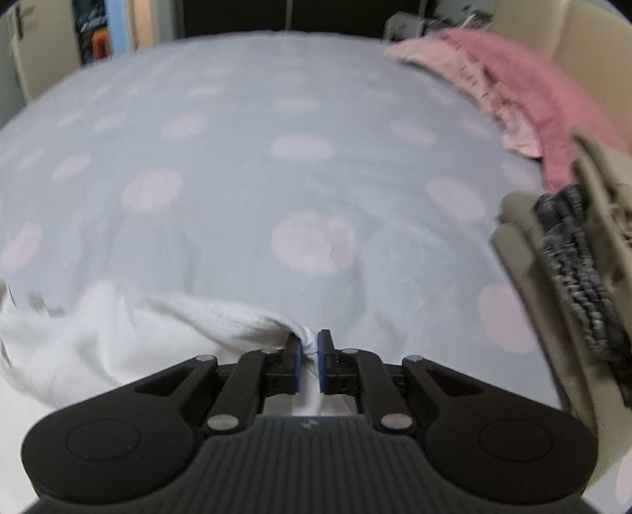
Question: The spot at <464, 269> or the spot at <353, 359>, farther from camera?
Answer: the spot at <464, 269>

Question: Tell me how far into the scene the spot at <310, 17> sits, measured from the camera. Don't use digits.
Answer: one hundred twenty-seven centimetres

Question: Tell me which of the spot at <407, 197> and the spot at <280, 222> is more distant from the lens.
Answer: the spot at <407, 197>

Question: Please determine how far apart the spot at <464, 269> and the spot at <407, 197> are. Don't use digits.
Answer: eight centimetres

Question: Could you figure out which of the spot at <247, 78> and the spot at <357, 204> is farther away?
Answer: the spot at <247, 78>

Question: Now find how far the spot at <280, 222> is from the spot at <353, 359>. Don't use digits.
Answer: thirteen centimetres

